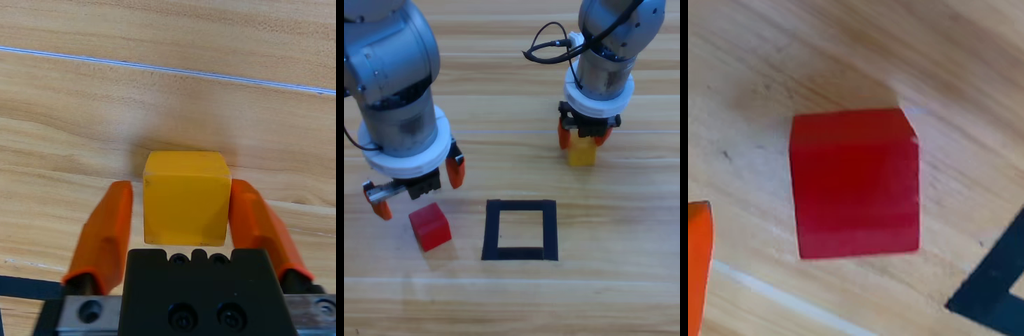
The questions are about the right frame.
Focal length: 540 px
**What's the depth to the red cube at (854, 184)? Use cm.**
I'd estimate 16.9 centimetres.

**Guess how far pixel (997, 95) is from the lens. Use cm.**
About 20.4 centimetres.

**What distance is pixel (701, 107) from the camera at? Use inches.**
The depth is 7.8 inches.

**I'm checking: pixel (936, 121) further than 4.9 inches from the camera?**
yep

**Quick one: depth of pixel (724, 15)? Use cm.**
It's roughly 18.8 centimetres from the lens.

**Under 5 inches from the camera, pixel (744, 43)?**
nope

